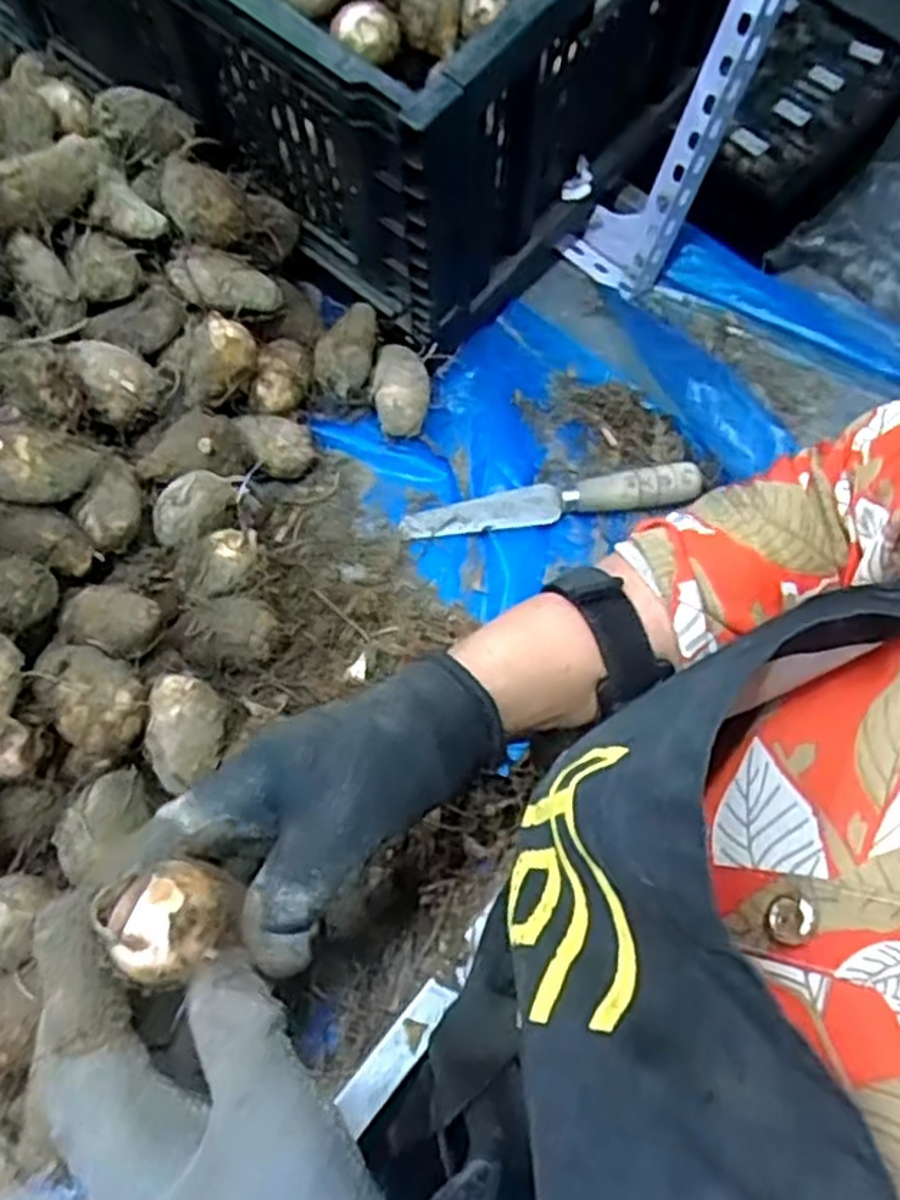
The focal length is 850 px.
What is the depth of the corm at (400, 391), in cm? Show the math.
Endpoints: (400, 345), (400, 438)
True size: about 6.3 cm
Size in pixels = 438 - 345 = 93 px
Depth = focal length * true size / size in pixels = 850 * 6.3 / 93 = 57.6 cm
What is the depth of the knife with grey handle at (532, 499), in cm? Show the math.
Endpoints: (398, 527), (703, 480)
True size: about 20.1 cm
Size in pixels = sqrt((703 - 398)^2 + (527 - 480)^2) = 309 px
Depth = focal length * true size / size in pixels = 850 * 20.1 / 309 = 55.3 cm
